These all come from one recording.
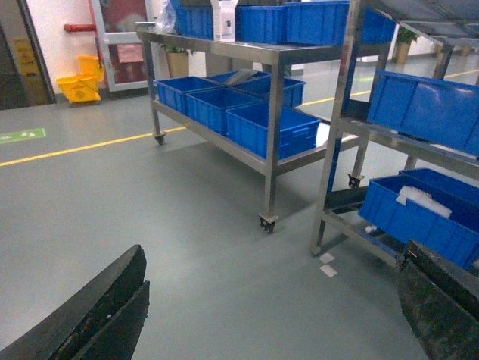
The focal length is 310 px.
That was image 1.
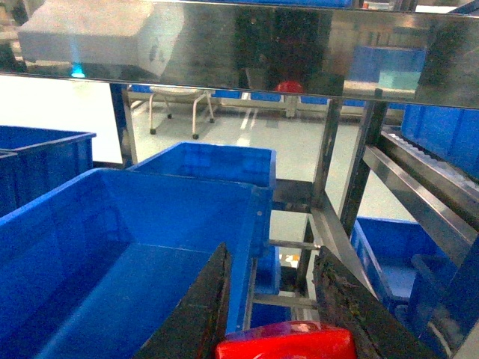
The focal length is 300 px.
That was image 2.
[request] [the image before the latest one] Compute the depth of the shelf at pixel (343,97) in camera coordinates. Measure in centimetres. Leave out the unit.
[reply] 108
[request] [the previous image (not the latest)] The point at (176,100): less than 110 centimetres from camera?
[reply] no
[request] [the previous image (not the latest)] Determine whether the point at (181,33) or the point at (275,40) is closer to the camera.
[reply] point at (275,40)
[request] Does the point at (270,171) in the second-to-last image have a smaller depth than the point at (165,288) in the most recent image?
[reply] no
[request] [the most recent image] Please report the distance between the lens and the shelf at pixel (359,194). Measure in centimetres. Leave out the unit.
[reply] 96
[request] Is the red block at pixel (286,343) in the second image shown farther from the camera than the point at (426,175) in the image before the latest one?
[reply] no
